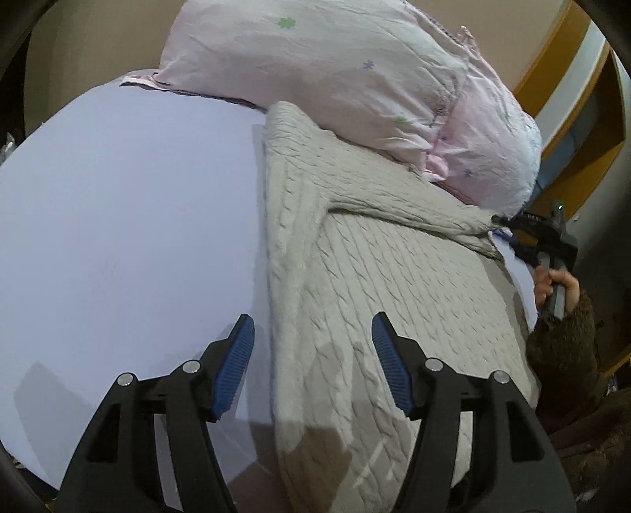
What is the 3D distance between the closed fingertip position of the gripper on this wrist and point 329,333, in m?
0.02

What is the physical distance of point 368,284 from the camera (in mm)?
185

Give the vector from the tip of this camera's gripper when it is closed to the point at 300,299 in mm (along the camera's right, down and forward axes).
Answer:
(-8, -16, 12)

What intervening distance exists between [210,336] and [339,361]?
2.80 inches

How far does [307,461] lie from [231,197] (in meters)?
0.18

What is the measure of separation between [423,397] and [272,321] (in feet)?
0.28

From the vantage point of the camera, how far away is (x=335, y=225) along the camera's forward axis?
0.683ft

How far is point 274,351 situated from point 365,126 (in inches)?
14.19

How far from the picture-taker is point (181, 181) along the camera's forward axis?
15.9 cm

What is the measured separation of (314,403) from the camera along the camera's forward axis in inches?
4.28

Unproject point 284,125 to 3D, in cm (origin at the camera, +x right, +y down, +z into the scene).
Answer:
(-3.2, -15.2, 23.1)

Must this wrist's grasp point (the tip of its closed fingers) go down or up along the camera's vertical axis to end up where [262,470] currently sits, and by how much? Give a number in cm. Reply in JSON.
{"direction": "down", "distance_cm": 5.4}

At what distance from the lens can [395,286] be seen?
196 mm

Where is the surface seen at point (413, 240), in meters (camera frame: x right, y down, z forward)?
(0.111, -0.031, 0.259)

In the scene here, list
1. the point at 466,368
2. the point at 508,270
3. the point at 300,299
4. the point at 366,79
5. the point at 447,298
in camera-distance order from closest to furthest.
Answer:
the point at 300,299 < the point at 466,368 < the point at 447,298 < the point at 366,79 < the point at 508,270

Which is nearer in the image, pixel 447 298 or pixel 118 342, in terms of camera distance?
pixel 118 342

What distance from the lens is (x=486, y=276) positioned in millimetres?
311

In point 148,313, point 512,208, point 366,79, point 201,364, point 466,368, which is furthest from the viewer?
point 512,208

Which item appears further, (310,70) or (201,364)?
(310,70)

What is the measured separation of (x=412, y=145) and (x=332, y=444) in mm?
446

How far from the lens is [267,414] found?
9.8cm

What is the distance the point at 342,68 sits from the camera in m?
0.26

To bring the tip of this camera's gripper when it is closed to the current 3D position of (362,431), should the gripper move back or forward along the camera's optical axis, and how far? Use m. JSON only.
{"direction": "back", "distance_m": 0.024}

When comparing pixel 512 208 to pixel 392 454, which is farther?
pixel 512 208

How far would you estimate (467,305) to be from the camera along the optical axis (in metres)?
0.24

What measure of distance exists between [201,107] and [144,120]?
0.08m

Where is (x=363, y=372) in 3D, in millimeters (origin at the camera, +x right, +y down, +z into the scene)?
(29, 60, 131)
